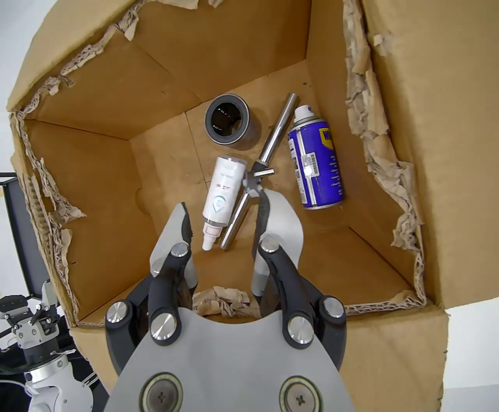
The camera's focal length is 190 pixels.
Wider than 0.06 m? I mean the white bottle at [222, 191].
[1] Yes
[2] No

2

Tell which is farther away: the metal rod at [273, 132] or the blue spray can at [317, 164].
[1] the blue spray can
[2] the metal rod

2

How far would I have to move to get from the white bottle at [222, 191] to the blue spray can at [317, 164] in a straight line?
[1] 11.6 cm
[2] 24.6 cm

1

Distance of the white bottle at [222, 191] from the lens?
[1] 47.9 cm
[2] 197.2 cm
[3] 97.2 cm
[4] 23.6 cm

4

